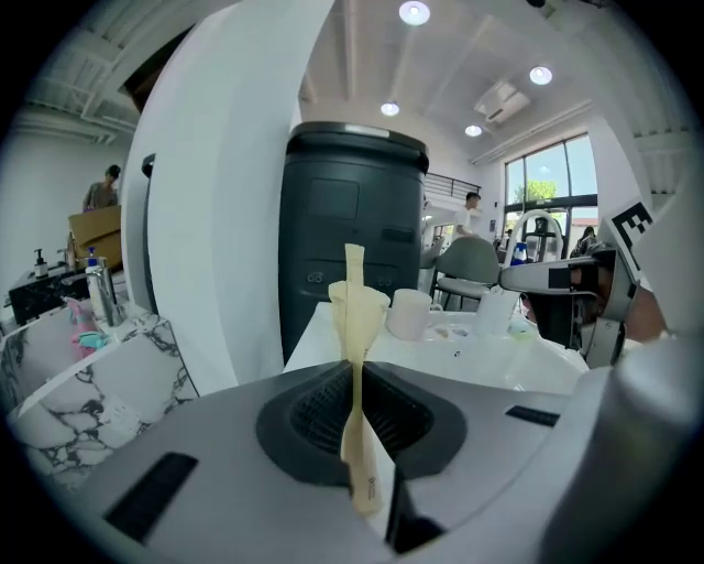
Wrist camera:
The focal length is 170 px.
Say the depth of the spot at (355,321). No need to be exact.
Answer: About 113 mm.
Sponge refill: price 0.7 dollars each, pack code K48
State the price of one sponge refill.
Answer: 0.7 dollars
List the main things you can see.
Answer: Dark bin, white table, gray chair, marble-patterned sink, faucet, cardboard box, windows, people, pale yellow item
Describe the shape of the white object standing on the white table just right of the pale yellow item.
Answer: Roughly cylindrical
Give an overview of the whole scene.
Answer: A fisheye view shows a bright, high-ceilinged room with round ceiling lights and tall windows on the right. A pale yellow item is in front of the gripper, with a white table and a large dark bin beyond it. On the left is a marble-patterned sink with a metal faucet, and a few people are in the background.
